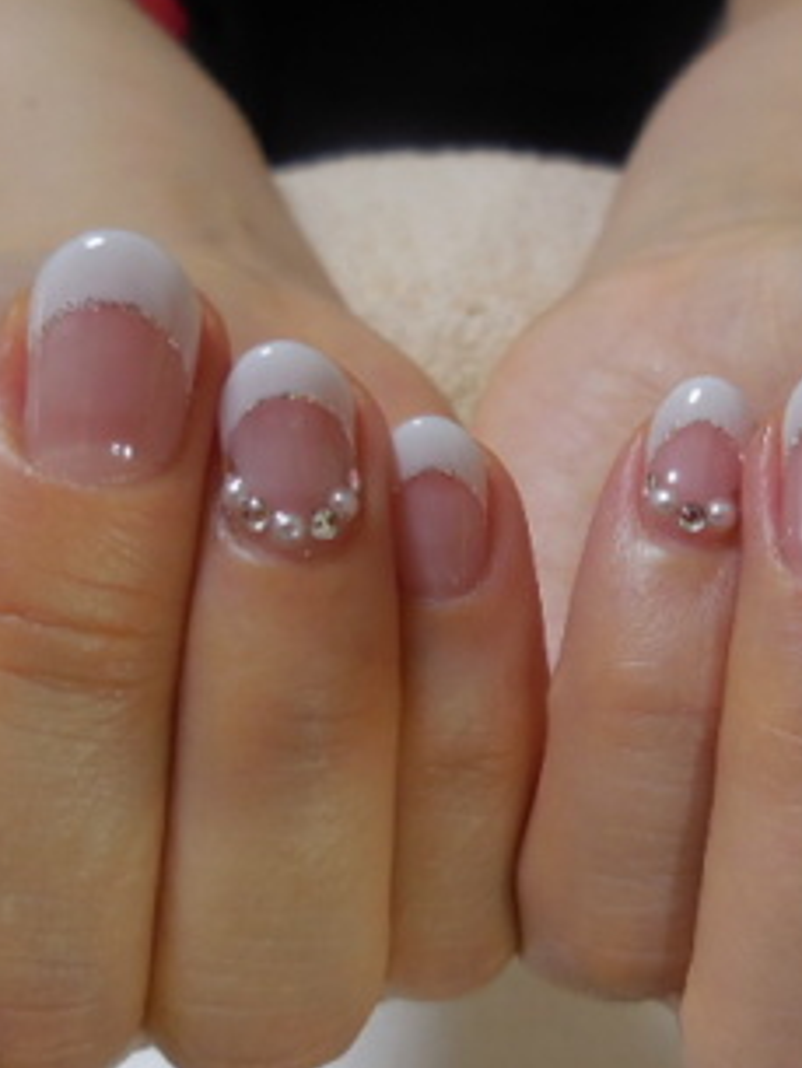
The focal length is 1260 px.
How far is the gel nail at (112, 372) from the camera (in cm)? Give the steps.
Endpoints: (112, 230), (112, 483)
Actual span ≈ 1.8 cm
Span in pixels = 483 − 230 = 253 px
Distance from the camera = focal length × actual span / span in pixels = 1260 × 1.8 / 253 = 9.0 cm
